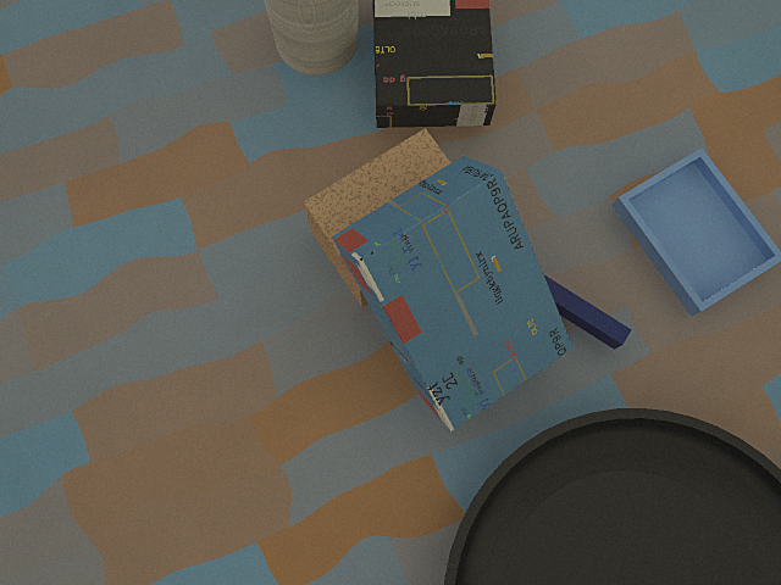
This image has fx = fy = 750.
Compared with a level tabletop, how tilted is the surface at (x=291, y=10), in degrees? 89°.
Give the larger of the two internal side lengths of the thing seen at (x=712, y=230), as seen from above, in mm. 63 millimeters.
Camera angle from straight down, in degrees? 14°.
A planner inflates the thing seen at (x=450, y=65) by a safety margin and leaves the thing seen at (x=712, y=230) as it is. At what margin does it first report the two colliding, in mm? 77 millimeters.
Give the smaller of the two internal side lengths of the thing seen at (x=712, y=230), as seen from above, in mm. 46 millimeters.
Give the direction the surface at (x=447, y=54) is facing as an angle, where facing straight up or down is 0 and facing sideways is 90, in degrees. 0°.
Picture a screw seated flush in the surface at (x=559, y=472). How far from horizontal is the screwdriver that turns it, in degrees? 66°.
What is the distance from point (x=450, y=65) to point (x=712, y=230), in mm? 159 millimeters.
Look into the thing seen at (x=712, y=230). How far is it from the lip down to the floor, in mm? 8 millimeters.
